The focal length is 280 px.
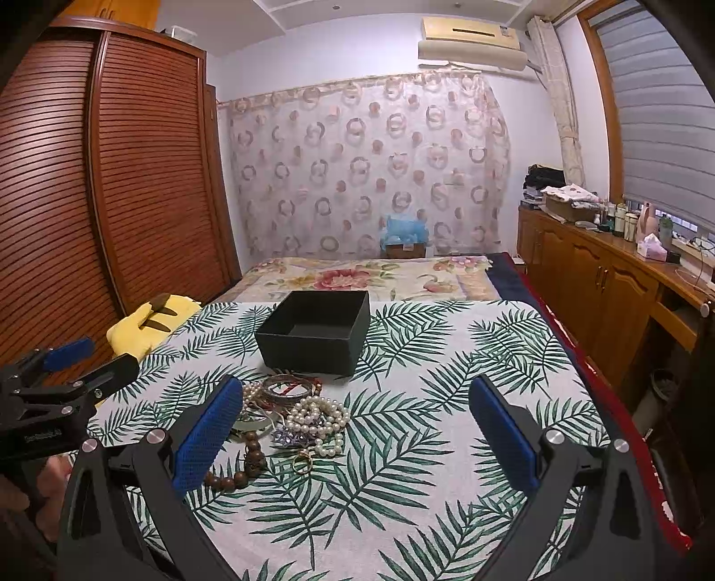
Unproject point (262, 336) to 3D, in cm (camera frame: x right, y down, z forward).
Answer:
(-12.0, 4.5, 33.7)

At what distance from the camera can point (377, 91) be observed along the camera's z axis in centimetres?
167.7

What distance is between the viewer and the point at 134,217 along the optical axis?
762 millimetres

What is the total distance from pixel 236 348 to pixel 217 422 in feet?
1.16

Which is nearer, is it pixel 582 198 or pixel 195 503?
pixel 195 503

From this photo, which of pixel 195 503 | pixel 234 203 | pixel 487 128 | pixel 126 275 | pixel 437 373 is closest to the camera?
pixel 195 503

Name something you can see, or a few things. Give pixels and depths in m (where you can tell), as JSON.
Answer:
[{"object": "wooden beads", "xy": [254, 459], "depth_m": 0.219}, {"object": "pearls", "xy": [319, 416], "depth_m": 0.265}, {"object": "box", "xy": [314, 334]}]

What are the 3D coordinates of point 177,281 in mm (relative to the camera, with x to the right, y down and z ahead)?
(-793, -91, 1033)

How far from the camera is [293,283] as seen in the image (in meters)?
1.36

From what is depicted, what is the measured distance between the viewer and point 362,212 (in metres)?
2.14

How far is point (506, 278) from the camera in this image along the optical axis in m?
1.19

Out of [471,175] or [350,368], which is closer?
[350,368]

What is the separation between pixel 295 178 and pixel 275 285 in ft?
3.90

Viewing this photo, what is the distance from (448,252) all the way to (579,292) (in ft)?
3.77

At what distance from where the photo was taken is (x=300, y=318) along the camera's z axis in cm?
45.2

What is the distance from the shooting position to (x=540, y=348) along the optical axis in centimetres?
32.5

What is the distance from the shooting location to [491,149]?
1.73m

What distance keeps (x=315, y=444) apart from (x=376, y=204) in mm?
2085
